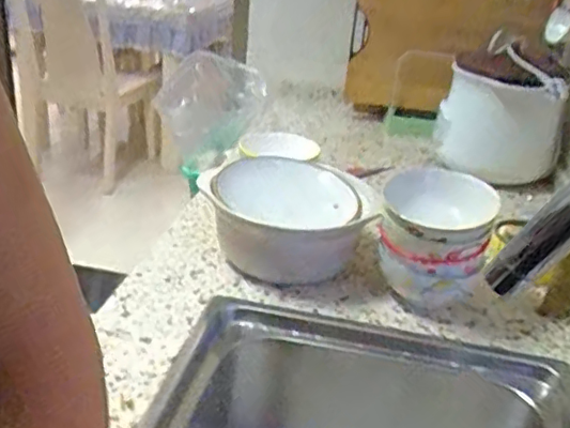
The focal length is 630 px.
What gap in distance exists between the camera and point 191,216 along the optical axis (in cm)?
89.9

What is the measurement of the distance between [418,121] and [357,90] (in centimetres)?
19.0

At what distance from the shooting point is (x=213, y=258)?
31.46 inches

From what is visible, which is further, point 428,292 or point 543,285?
point 543,285

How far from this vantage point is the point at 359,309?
726 millimetres

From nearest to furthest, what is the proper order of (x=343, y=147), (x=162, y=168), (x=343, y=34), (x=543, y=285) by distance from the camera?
(x=543, y=285), (x=343, y=147), (x=343, y=34), (x=162, y=168)

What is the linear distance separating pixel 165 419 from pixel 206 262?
0.827 ft

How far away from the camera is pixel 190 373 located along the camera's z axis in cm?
62.1

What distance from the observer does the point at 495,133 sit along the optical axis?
1020 mm

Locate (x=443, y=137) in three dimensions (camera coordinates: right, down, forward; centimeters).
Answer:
(28.7, -13.9, 113.5)

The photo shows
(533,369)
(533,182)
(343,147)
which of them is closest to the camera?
(533,369)

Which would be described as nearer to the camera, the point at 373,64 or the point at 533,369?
the point at 533,369

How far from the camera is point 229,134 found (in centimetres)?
131.0

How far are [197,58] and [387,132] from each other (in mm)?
429

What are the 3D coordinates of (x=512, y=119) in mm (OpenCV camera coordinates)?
(355, -148, 975)

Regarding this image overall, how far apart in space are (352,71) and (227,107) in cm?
27.8

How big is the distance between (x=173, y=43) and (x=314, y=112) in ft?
4.544

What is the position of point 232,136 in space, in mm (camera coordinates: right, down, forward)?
(-109, -161, 1305)

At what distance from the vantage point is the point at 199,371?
0.625m

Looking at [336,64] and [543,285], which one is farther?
[336,64]

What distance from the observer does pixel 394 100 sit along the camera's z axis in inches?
49.92

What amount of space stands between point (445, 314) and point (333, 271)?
143mm

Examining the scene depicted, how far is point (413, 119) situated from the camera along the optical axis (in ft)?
3.994
